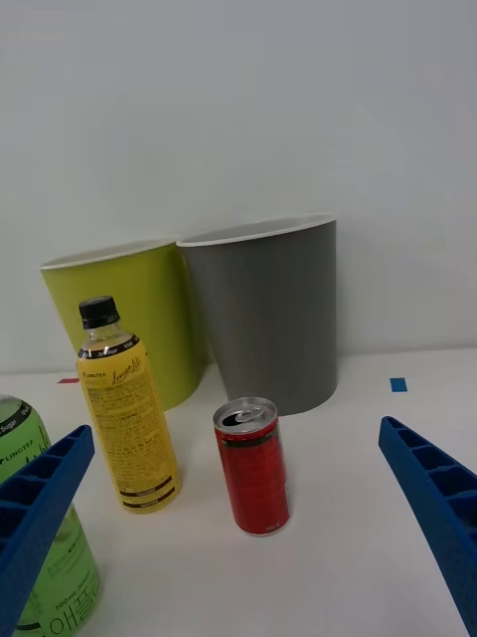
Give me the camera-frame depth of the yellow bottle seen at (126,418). 33.8cm
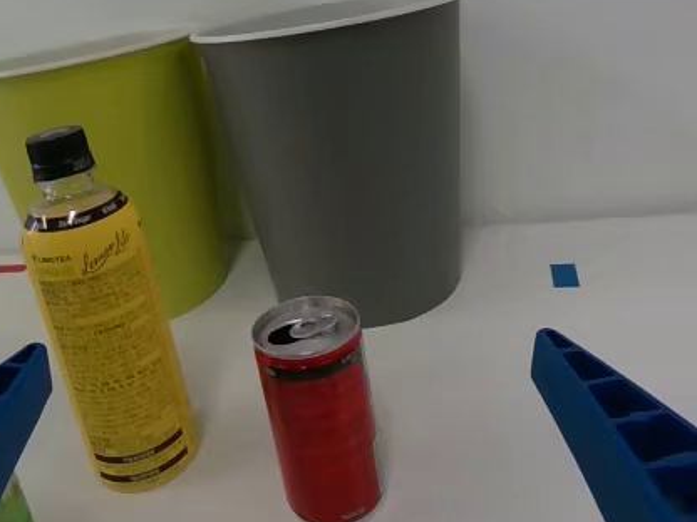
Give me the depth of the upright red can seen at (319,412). 29.9cm
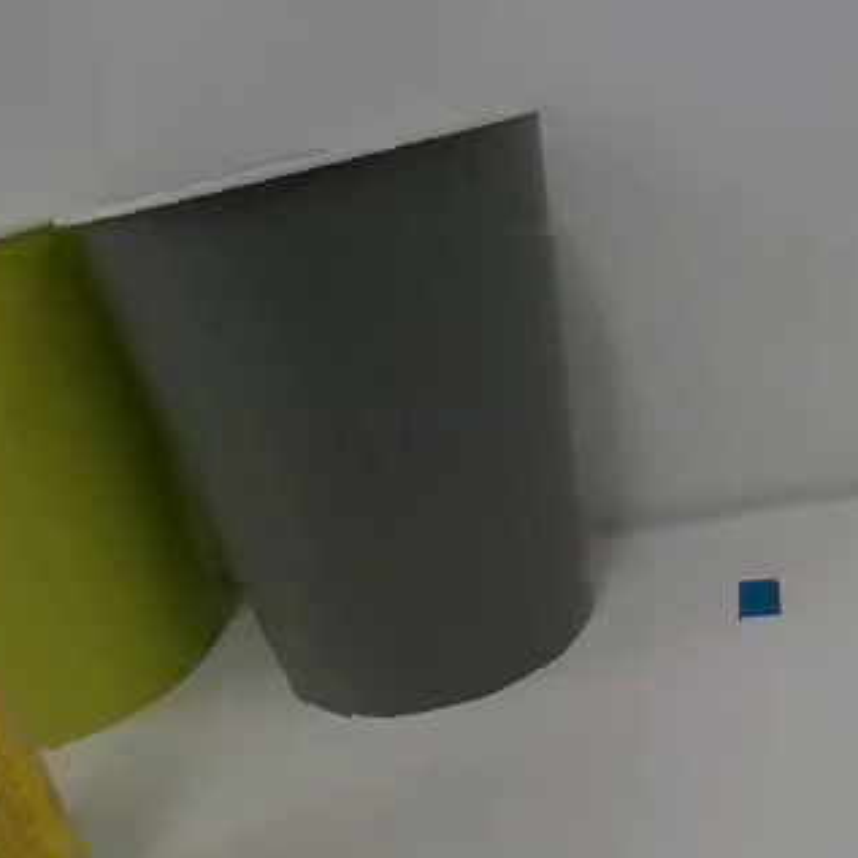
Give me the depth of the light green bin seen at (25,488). 46.2cm
